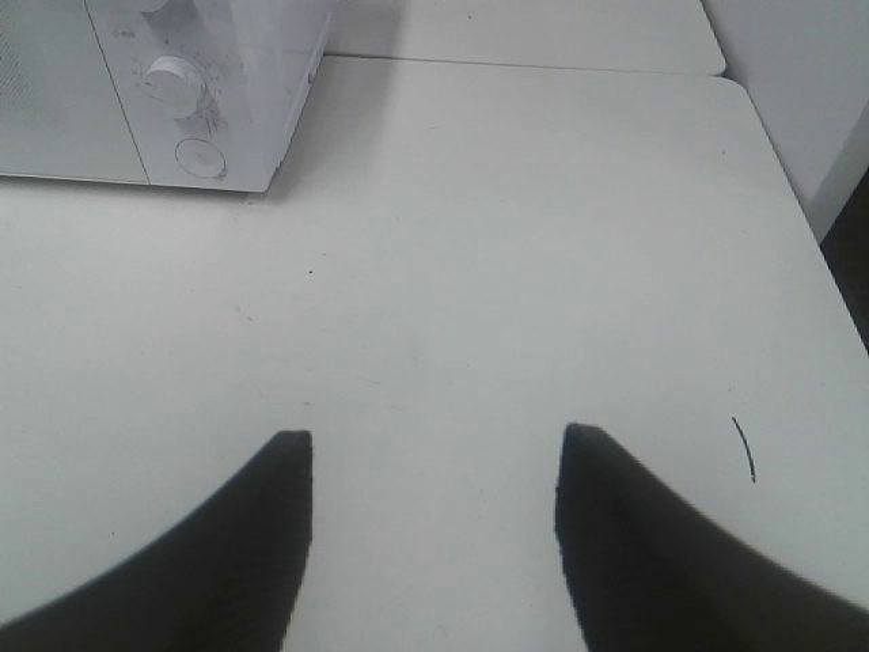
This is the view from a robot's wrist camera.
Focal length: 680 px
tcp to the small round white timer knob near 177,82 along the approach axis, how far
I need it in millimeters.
363 millimeters.

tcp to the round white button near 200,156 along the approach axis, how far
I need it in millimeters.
410 millimeters.

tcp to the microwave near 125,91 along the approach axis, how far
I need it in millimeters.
389 millimeters.

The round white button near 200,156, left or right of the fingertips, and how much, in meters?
Left 0.164 meters.

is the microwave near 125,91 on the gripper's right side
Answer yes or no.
No.

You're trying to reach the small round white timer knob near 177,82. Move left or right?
Left.

